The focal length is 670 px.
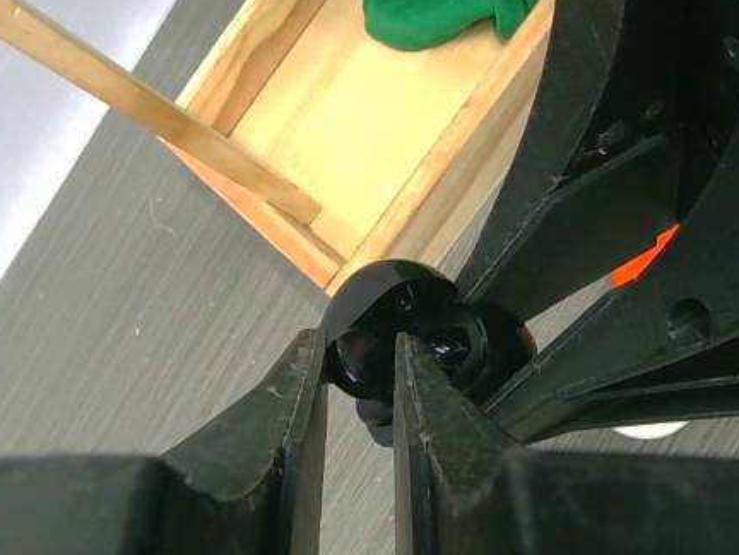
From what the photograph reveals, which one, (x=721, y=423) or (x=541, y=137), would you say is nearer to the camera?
(x=541, y=137)

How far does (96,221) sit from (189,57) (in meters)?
0.17

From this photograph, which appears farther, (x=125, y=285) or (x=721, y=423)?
(x=125, y=285)

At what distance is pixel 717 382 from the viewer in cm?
14.1

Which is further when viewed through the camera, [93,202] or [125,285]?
[93,202]

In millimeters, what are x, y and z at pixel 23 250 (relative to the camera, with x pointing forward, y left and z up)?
(629, 328, 25)

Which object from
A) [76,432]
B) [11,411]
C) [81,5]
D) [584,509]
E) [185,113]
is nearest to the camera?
[584,509]

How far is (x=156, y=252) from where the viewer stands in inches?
20.63

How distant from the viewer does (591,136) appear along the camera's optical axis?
0.13 metres

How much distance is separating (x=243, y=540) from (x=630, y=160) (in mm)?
116

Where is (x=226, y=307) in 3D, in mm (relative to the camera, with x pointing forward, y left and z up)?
(467, 99, -21)

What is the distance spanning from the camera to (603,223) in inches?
6.10

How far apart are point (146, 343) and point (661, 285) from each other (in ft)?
1.45

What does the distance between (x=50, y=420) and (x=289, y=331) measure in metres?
0.24

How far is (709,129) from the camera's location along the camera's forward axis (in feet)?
0.43

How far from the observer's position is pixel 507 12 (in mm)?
385

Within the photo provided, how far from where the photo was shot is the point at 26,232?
0.64 metres

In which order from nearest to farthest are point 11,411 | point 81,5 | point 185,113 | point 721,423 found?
1. point 721,423
2. point 185,113
3. point 11,411
4. point 81,5

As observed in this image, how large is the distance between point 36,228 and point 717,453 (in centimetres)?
59.0

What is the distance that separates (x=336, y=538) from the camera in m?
0.37

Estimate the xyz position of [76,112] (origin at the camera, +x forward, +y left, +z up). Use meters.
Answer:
(0.638, 0.282, 0.159)

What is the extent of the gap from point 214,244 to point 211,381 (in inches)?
4.06

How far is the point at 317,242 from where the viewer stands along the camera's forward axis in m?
0.40
